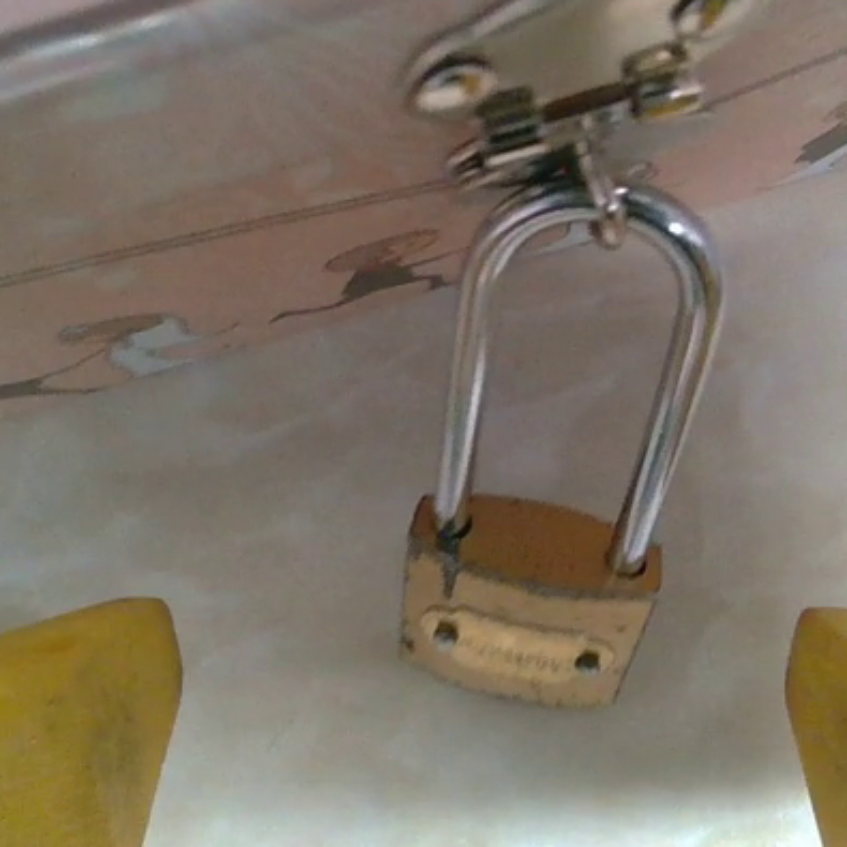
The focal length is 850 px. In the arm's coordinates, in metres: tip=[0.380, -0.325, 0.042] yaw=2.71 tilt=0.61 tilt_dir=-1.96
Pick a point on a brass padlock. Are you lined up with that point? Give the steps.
Brass padlock: at (530, 595)
Going straight down, the gripper lands at: (485, 635)
Offset right in the image ≈ 0.005 m
Offset up in the image ≈ 0.006 m
Image right, in the arm's axes = (cos(yaw), sin(yaw)) = (cos(2.71), sin(2.71)) = (-0.908, 0.418)
Image up, in the arm's axes = (-sin(yaw), cos(yaw)) = (-0.418, -0.908)
Move = offset right × image right + offset up × image up = 0.005 × (-0.908, 0.418) + 0.006 × (-0.418, -0.908) = (-0.007, -0.003) m
New position = tip + move = (0.380, -0.325) + (-0.007, -0.003) = (0.373, -0.328) m
Distance to move = √((-0.007)² + (-0.003)²) = 0.008 m
Lined up (within 0.02 m)? 0.008 < 0.02, so yes
